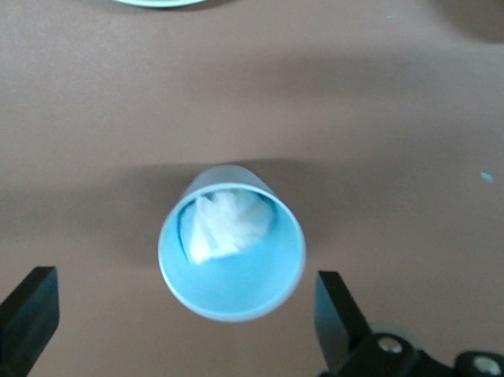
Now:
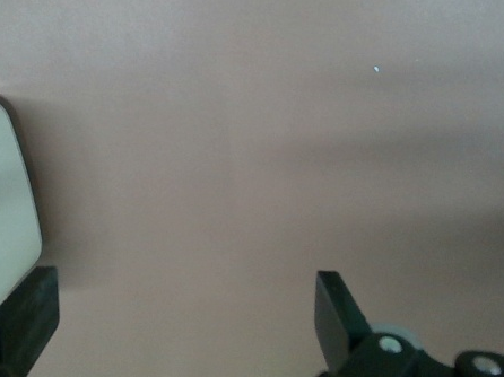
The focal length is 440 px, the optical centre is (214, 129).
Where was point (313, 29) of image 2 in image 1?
[382, 108]
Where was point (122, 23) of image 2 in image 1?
[38, 87]
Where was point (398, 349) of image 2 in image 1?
on the gripper
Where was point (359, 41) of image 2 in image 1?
[460, 129]
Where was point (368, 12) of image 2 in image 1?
[478, 81]
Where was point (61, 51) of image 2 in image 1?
out of view
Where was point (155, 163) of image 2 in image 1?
[97, 329]
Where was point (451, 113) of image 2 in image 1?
out of view
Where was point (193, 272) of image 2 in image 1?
out of view
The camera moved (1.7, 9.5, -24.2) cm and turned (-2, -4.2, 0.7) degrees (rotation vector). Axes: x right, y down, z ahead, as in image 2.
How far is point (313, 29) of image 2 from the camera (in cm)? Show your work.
Same point in image 1: (382, 108)
Lens distortion: small
With the camera's turn undone = (382, 108) rotated by (2, 4.2, -0.7) degrees = (420, 89)
Shift in x = 420 - 313 = 107 px
Pixels from centre = 420 - 214 = 206 px
Depth = (focal length · move right - pixels from centre · move ahead) / shift = (440 · 1.7 - 206 · (-24.2)) / 107 = (748 - (-4985.2)) / 107 = 5733.2 / 107 = 53.6 cm
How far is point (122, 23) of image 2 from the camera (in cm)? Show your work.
Same point in image 1: (38, 87)
Lens distortion: small
With the camera's turn undone = (38, 87) rotated by (2, 4.2, -0.7) degrees = (73, 75)
Shift in y = 75 - 23 = 52 px
Pixels from centre = 75 - 129 = -54 px
Depth = (focal length · move down - pixels from centre · move ahead) / shift = (440 · 9.5 - (-54) · (-24.2)) / 52 = (4180 - 1306.8) / 52 = 2873.2 / 52 = 55.3 cm
